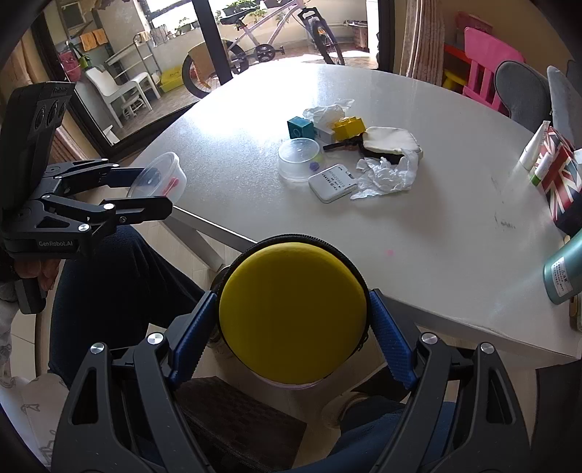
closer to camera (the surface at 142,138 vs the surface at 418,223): The surface at 418,223.
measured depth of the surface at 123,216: 4.5 inches.
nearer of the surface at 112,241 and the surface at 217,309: The surface at 217,309.
